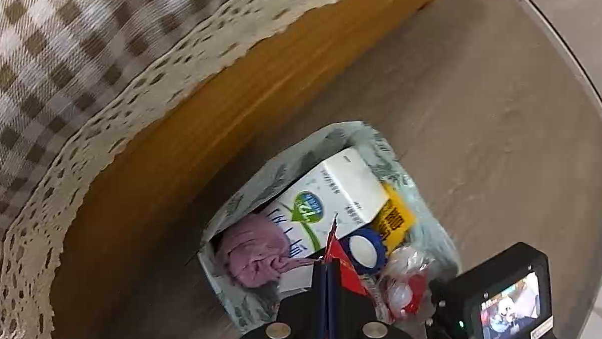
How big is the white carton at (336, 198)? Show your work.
Real size: about 12.6 cm
Edge pixels: (285, 233), (373, 173)
Size in the image = sqrt((373 - 285)^2 + (233 - 173)^2) = 107 px
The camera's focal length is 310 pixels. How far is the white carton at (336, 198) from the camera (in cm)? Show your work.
Distance = focal length * real size / size in the image = 310 * 12.6 / 107 = 36.5 cm
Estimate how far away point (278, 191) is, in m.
0.356
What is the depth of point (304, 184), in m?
0.348
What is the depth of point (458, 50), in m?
0.729
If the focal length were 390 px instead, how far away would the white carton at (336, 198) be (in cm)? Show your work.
Distance = focal length * real size / size in the image = 390 * 12.6 / 107 = 45.9 cm
